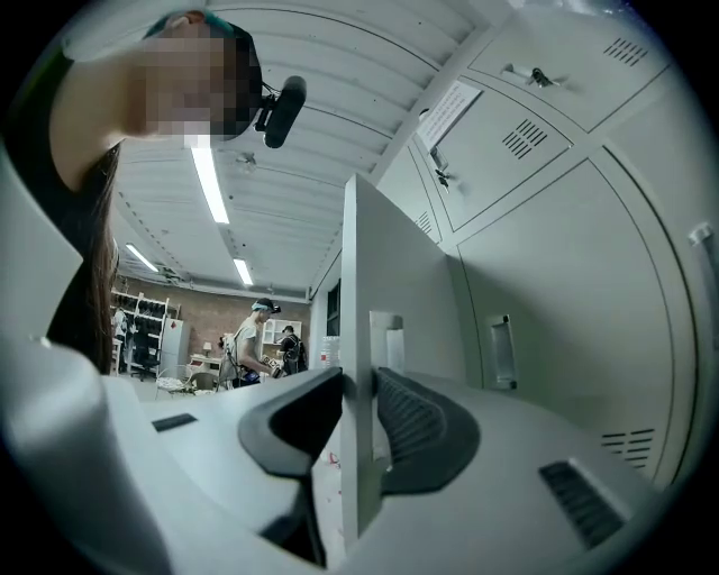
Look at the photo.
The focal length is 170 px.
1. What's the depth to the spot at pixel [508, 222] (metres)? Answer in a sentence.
In this image, the depth of the spot at pixel [508, 222] is roughly 0.202 metres.
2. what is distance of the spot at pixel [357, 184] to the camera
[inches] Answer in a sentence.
The distance between the lens and the spot at pixel [357, 184] is 5.8 inches.
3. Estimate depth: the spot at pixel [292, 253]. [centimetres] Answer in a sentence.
The estimated depth of the spot at pixel [292, 253] from the camera is 304.6 centimetres.
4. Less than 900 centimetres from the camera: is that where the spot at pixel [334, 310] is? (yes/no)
yes
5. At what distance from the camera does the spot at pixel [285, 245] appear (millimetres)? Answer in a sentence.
In camera coordinates, the spot at pixel [285, 245] has a depth of 2808 millimetres.
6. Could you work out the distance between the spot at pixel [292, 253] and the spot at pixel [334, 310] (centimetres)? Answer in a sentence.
The actual distance between the spot at pixel [292, 253] and the spot at pixel [334, 310] is close to 154.1 centimetres.
